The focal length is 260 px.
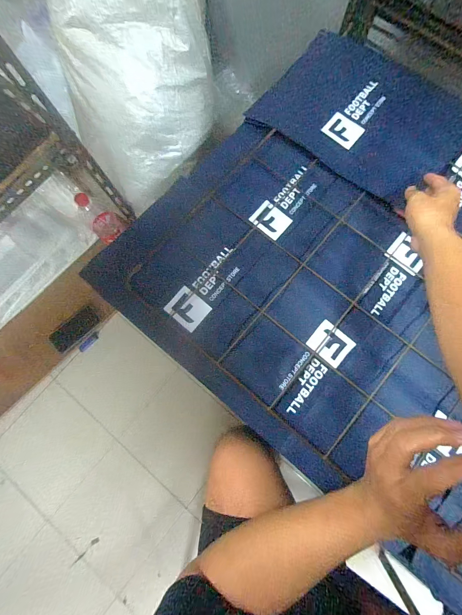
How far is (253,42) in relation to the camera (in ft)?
2.660

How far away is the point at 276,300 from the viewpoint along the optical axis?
1.385ft

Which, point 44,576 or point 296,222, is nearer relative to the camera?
point 296,222

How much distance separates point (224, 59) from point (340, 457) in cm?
112.8

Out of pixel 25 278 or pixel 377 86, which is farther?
pixel 25 278

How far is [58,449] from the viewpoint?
1.024m

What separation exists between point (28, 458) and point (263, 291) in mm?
1099

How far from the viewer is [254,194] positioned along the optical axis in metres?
0.466

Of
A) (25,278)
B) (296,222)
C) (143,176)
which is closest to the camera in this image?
(296,222)

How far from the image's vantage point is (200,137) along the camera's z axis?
0.753 m

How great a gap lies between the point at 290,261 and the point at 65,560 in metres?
1.107

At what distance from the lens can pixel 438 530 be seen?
0.719 feet

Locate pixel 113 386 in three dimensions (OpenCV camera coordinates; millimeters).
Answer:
(-437, 295, 983)

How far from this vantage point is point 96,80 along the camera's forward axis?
0.633 m

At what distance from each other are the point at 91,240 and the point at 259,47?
82.6cm

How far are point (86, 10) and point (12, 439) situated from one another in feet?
3.966

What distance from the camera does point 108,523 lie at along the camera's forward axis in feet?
2.758

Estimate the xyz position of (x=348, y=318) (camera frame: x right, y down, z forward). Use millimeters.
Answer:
(184, 17, 415)

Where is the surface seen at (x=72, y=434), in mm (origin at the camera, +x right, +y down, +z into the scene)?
(-624, 499, 1040)

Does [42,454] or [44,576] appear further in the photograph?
[42,454]

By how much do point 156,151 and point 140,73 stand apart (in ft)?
0.532

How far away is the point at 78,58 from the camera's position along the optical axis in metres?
0.615

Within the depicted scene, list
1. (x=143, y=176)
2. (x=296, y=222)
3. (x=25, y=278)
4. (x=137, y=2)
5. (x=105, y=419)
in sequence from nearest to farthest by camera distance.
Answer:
(x=296, y=222)
(x=137, y=2)
(x=143, y=176)
(x=25, y=278)
(x=105, y=419)
